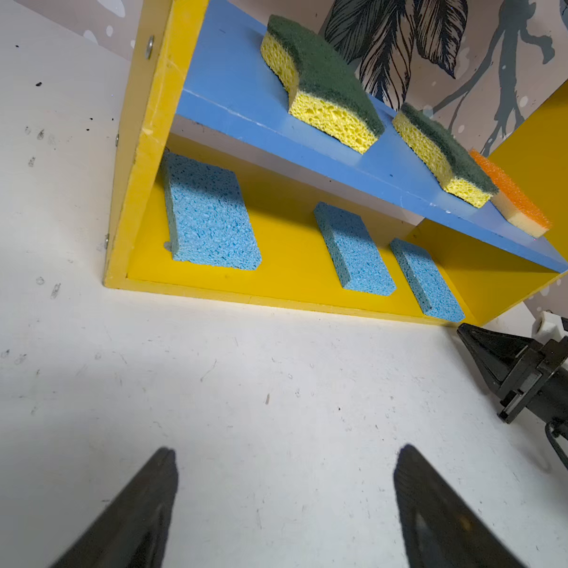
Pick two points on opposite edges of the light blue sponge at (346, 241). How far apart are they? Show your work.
Actual size ≈ 12.3 cm
Edges: (328, 205), (372, 293)
Size in the image = √((372 - 328)² + (293 - 205)²) = 98 px
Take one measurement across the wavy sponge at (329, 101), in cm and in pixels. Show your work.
Actual size ≈ 10.7 cm
Edges: (267, 28), (368, 147)
Size in the image = √((368 - 267)² + (147 - 28)²) = 156 px
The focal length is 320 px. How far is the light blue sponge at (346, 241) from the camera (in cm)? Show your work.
Distance = focal length × actual size / size in the image = 320 × 12.3 / 98 = 40.2 cm
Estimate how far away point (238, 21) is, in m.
0.259
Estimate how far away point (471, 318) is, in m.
0.485
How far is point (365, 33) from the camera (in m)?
0.492
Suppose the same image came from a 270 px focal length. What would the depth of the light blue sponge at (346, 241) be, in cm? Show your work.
Distance = focal length × actual size / size in the image = 270 × 12.3 / 98 = 33.9 cm
